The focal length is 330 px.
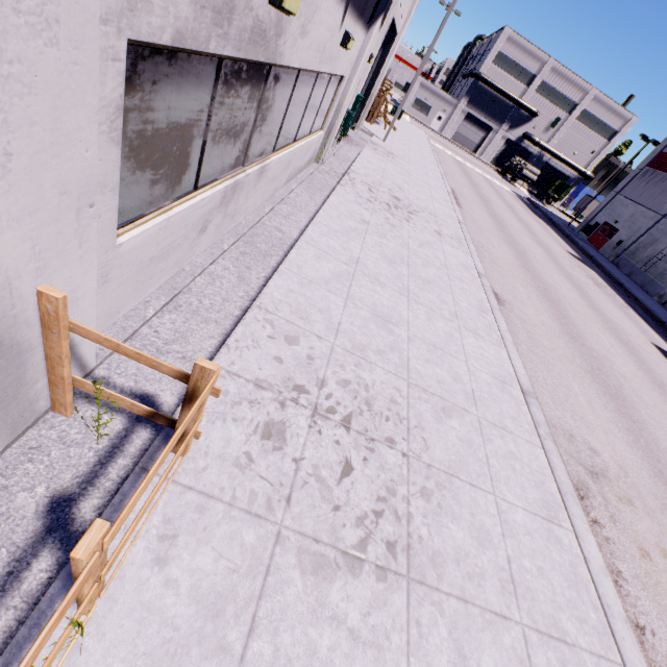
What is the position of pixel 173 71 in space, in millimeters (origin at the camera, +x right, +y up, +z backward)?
(-1314, 2152, -2738)

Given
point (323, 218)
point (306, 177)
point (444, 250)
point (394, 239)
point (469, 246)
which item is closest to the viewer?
point (323, 218)

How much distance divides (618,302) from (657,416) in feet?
43.7

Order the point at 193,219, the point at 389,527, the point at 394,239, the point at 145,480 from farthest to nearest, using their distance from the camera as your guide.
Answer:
1. the point at 394,239
2. the point at 193,219
3. the point at 389,527
4. the point at 145,480

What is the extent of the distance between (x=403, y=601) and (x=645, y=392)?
11767mm

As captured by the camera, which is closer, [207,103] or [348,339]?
[207,103]

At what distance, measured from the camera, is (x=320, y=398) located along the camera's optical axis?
156 inches

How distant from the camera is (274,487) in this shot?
3000 mm

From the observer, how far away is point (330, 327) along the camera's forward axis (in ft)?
16.5

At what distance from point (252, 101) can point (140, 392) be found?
13.1 ft

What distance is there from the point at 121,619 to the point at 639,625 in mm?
5705

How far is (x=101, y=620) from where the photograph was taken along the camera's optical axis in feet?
6.56

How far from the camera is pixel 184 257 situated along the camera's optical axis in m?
4.51

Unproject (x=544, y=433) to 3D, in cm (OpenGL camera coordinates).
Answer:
(353, -166, -557)

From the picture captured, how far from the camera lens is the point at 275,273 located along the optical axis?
5.37 metres

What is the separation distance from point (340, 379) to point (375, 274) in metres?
3.33

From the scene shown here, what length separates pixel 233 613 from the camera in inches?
90.0

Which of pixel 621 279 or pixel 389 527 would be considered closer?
pixel 389 527

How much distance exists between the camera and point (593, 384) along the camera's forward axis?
8.88m

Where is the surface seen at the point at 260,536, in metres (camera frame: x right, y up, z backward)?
(-0.59, -1.63, -2.68)

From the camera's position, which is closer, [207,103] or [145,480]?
[145,480]

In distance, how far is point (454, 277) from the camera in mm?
9039

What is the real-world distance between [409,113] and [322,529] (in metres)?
66.9
